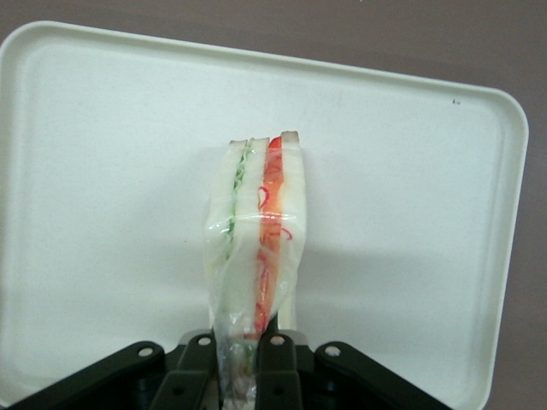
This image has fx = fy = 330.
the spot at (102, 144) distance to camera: 23.2 cm.
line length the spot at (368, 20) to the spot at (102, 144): 21.4 cm.
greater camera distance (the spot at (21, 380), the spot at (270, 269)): The spot at (21, 380).
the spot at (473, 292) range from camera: 26.4 cm.
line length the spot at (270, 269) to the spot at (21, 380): 22.6 cm.
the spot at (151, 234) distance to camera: 23.9 cm.
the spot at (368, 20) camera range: 24.5 cm.
